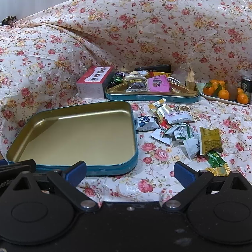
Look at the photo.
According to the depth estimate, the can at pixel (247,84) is 37.2cm from the camera.
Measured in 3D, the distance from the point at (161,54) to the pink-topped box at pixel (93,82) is 27.3cm.
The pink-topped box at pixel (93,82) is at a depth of 45.5cm.
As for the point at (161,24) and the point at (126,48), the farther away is the point at (126,48).
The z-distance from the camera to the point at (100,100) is 48.0cm.
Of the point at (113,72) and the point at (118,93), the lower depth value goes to the point at (118,93).
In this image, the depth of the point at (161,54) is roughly 49.0cm.
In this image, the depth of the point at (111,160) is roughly 27.9cm.
